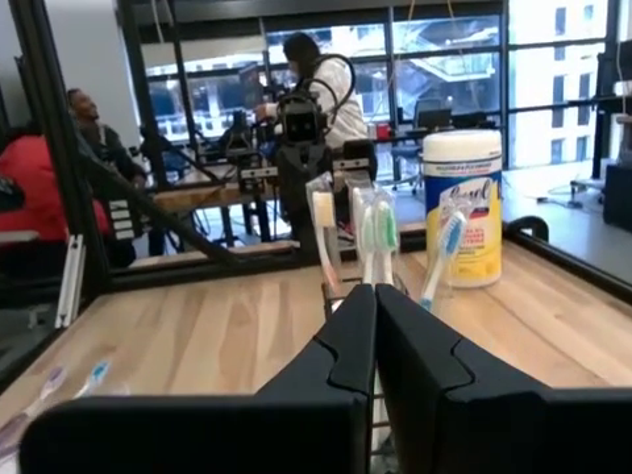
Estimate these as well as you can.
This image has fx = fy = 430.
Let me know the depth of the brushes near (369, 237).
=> 0.29 metres
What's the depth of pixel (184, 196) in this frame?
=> 1.71 metres
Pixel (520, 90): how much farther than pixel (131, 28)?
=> 2.45 metres
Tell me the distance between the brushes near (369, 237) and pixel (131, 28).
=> 2.45 metres
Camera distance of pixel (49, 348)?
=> 0.57 metres
